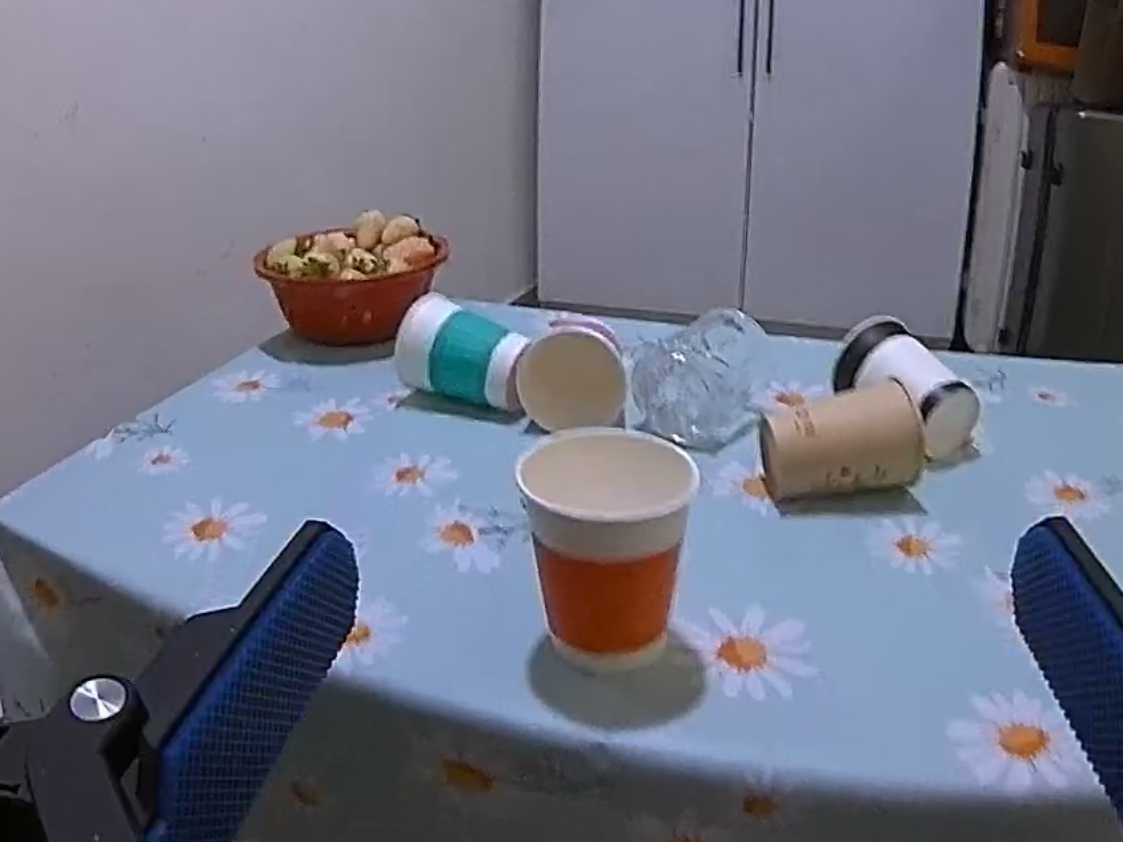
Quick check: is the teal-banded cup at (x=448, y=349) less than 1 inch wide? no
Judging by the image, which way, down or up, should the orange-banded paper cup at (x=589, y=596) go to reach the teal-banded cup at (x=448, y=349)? up
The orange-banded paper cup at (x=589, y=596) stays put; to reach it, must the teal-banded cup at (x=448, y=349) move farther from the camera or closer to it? closer
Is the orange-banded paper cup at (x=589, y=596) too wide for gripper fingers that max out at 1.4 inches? yes
